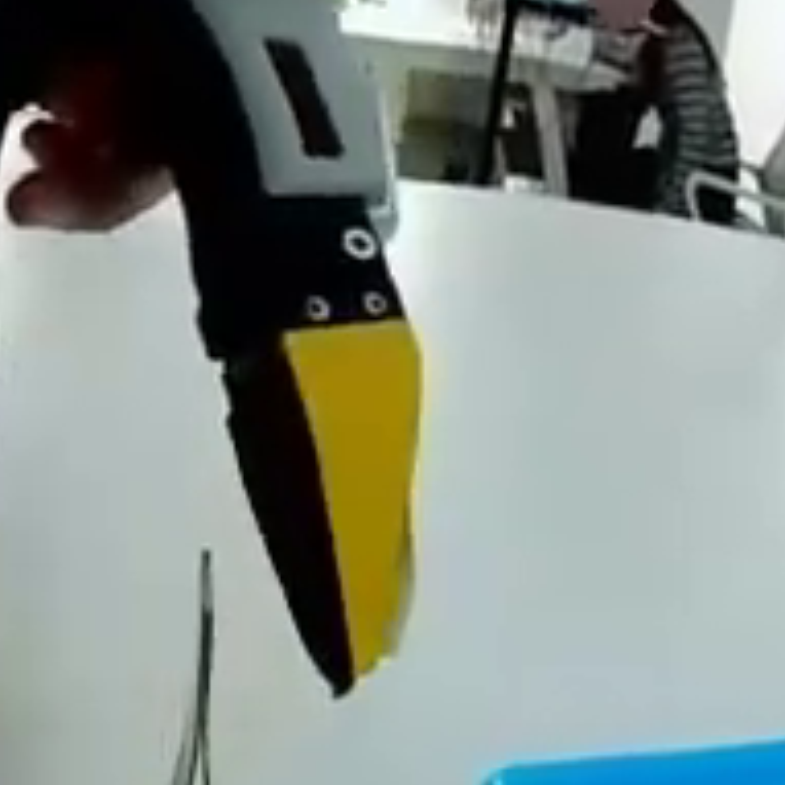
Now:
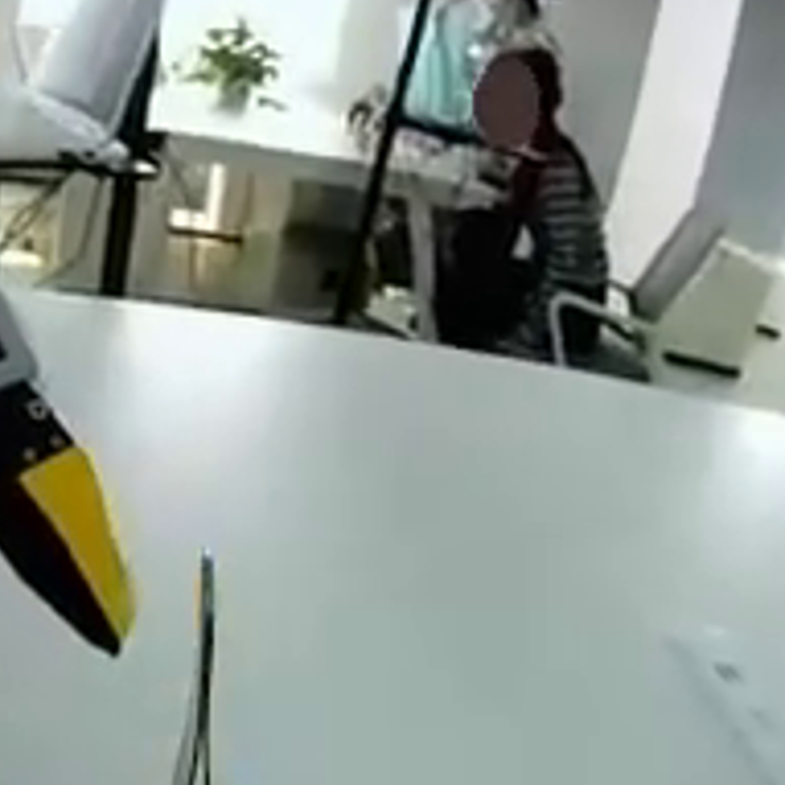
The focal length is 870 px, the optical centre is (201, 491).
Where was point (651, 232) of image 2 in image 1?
[770, 112]
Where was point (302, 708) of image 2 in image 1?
[634, 582]
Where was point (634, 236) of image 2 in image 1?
[753, 117]
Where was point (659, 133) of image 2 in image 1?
[761, 14]
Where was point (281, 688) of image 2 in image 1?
[607, 560]
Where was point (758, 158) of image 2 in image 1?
out of view
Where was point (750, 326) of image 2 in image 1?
out of view
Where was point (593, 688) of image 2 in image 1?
out of view
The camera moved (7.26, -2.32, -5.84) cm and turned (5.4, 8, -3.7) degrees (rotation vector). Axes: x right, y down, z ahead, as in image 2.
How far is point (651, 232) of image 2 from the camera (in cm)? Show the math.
Match in image 1: (770, 112)
Lens distortion: too large to triangulate
Estimated depth ≈ 379.2 cm
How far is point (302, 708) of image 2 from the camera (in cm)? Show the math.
Match in image 1: (634, 582)
Lens distortion: too large to triangulate
Estimated depth ≈ 36.8 cm
